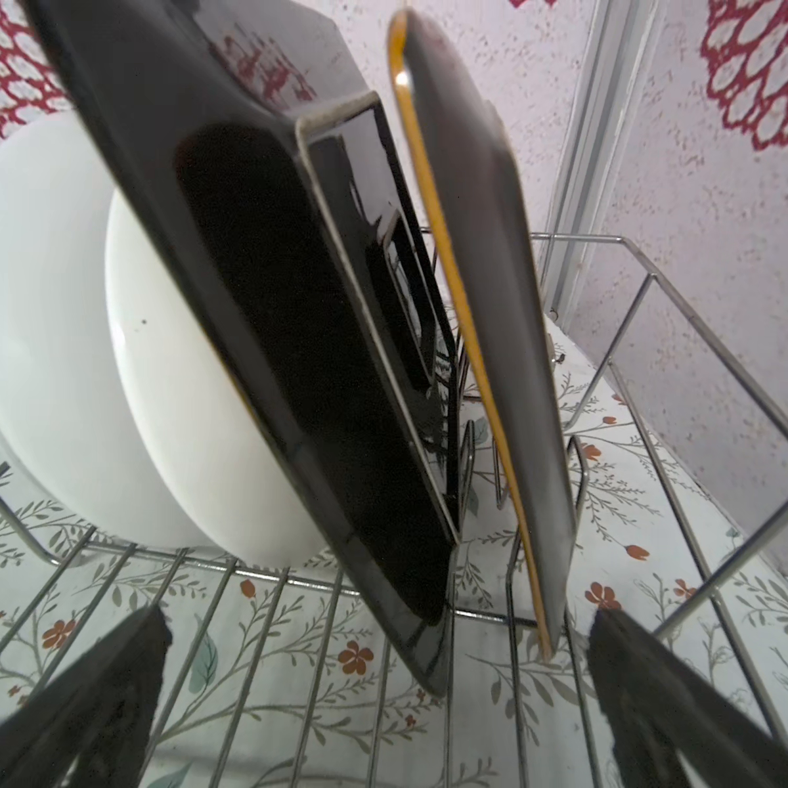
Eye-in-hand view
Prompt: State whether the white plate near (29, 280) appears left or right of the gripper.
Response: left

Prompt: how far do I still have to push forward to be even with the white plate near (29, 280)
Report lengths in cm.
Response: 9 cm

Prompt: Which way, up or down in its own camera frame, should the end effector shift to point directly at the white plate near (29, 280)?
Response: up

